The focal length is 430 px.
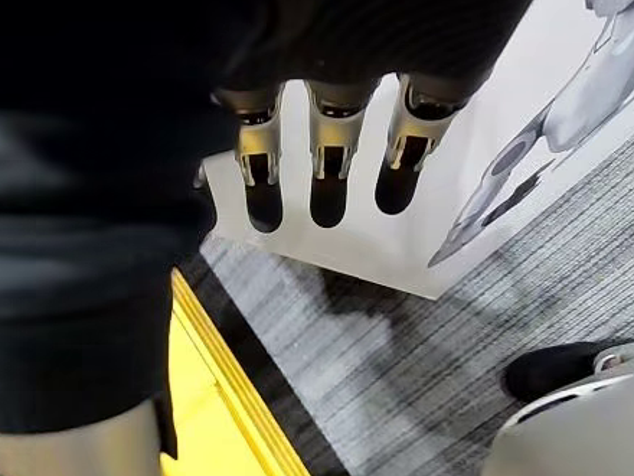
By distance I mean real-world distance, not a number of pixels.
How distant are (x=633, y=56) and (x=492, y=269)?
28.9cm

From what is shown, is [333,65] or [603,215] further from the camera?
[603,215]

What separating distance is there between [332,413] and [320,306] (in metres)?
0.156

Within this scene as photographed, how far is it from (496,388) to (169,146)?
1.835 feet

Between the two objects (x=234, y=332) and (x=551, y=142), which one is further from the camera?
(x=234, y=332)

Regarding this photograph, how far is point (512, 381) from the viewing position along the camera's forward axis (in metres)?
0.510

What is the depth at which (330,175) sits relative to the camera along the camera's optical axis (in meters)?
0.156

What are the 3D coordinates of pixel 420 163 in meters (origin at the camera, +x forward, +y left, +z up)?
(0.145, -0.033, 0.024)

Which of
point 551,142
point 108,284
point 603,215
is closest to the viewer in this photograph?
point 108,284

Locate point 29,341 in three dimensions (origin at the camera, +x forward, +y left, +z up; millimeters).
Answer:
(51, 36, -13)

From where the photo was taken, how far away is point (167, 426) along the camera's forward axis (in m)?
0.075

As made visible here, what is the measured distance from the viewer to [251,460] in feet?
1.358

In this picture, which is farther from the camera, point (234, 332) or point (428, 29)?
point (234, 332)

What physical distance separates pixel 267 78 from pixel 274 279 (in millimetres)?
603

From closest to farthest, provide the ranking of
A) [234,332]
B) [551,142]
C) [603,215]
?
[551,142]
[603,215]
[234,332]

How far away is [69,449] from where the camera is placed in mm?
57

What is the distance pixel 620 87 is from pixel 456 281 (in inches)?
10.70

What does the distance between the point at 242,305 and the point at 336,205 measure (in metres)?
0.542

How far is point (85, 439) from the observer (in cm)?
5.8

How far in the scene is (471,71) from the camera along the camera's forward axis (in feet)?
0.262

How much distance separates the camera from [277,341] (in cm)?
64.8

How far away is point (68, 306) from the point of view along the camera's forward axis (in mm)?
51

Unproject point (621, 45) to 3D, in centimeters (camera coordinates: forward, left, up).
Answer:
(26.8, -17.5, 10.9)
